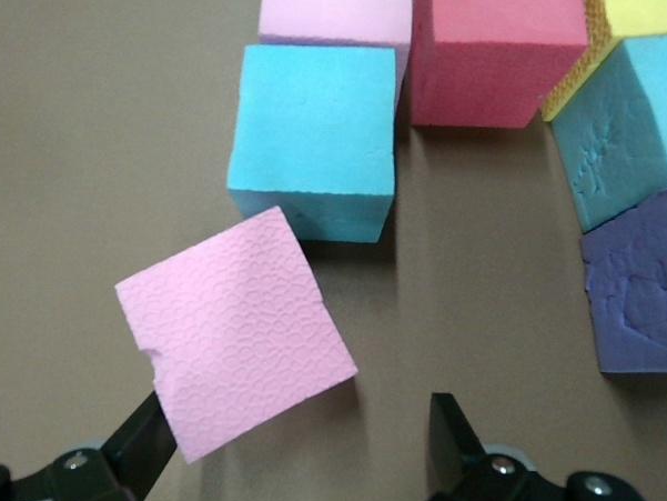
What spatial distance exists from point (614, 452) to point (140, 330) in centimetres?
19.1

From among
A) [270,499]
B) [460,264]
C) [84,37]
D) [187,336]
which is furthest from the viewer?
[84,37]

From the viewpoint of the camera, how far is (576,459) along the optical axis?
176 mm

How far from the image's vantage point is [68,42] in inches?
9.15

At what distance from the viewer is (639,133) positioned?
6.27 inches

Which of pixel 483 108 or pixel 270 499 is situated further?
pixel 483 108

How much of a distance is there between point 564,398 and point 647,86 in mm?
127

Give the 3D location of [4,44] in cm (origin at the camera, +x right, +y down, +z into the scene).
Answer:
(-17.9, -11.2, 23.2)

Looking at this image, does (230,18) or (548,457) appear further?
(230,18)

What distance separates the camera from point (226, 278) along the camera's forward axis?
5.26 inches

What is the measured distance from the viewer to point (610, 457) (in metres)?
0.177

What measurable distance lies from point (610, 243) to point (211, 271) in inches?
6.32

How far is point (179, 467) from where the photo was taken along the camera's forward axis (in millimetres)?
177

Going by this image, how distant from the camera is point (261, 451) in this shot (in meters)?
0.178

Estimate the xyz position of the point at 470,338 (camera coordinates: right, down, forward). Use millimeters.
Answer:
(60, 39, 190)

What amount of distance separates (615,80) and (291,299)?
0.501ft

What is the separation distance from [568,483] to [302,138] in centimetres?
12.6

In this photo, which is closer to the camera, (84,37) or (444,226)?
(444,226)

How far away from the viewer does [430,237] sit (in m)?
0.202

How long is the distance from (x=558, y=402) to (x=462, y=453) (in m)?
0.092

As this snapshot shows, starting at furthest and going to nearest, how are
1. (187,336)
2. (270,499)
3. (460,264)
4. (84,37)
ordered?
(84,37), (460,264), (270,499), (187,336)

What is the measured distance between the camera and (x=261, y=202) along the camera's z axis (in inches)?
6.04

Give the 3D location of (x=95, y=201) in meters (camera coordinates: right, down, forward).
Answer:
(-0.116, -0.024, 0.208)
